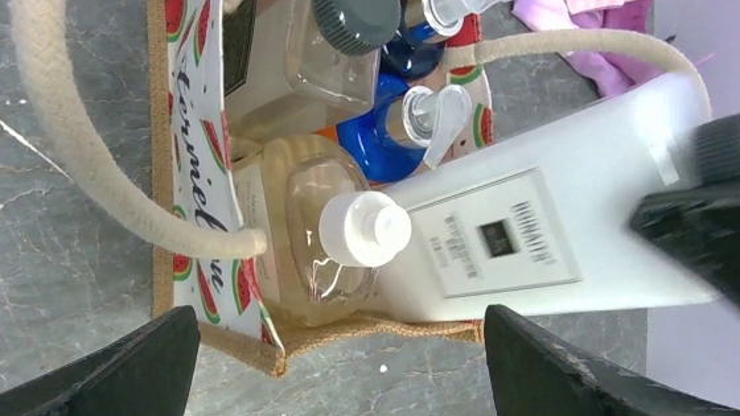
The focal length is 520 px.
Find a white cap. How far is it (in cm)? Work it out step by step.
Position in the image: (362, 229)
Edges: (319, 229), (410, 229)
Size in pixels = 410 - 319 = 91 px
Real size ≈ 3.6 cm
Distance from the camera = focal length * real size / size in pixels = 520 * 3.6 / 91 = 20.6 cm
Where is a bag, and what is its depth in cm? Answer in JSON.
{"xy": [184, 61], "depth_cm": 25.5}
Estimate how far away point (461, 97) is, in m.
0.23
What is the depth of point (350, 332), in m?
0.23
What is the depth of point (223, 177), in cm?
20.9
